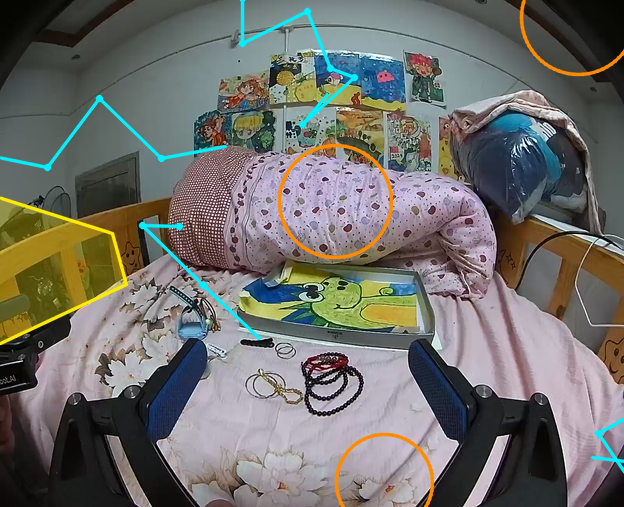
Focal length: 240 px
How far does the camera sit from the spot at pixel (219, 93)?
~102.7 cm

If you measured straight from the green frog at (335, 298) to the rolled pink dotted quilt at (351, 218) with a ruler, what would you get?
~18.1 cm

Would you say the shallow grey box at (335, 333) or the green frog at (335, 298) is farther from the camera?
The green frog

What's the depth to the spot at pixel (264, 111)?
~107.0 cm

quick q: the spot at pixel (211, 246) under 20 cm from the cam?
No

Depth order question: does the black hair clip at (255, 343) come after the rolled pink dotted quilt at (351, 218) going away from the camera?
No

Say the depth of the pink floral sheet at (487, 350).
~30.2 cm

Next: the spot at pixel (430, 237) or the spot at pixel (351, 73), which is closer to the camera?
The spot at pixel (430, 237)

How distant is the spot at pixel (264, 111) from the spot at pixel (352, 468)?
~141.3 cm

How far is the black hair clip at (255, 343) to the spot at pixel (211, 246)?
~33.4 cm

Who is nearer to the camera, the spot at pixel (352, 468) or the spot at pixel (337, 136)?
The spot at pixel (352, 468)

